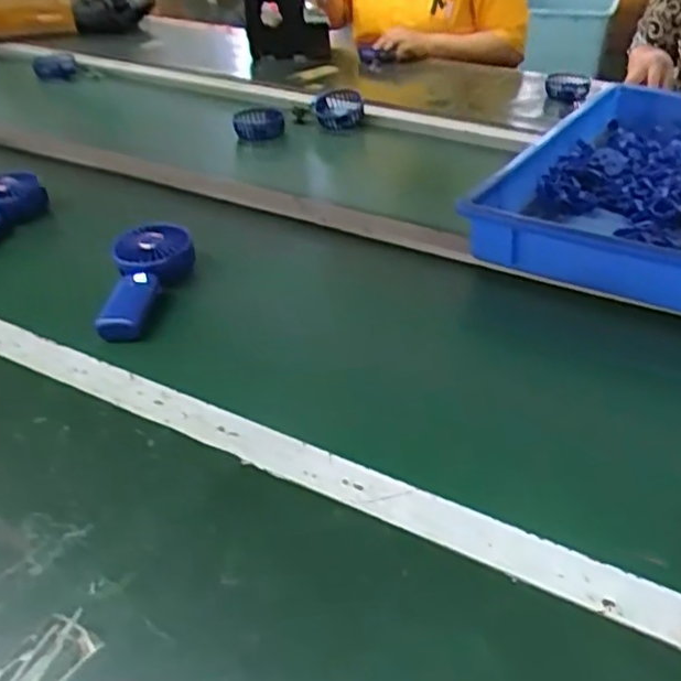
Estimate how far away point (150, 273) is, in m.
0.769
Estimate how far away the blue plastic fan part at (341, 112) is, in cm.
129.0
